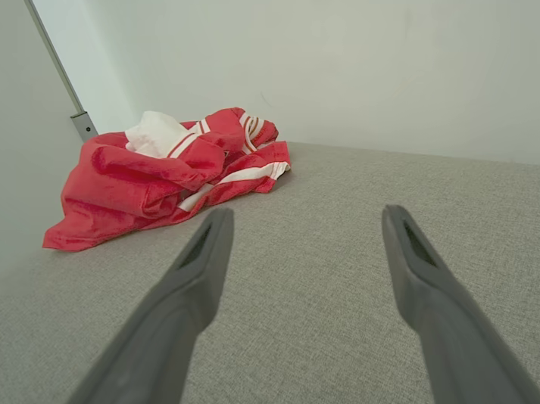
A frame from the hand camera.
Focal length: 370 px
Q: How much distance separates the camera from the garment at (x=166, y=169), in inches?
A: 14.2 in
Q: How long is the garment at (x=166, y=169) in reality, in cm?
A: 27.1 cm
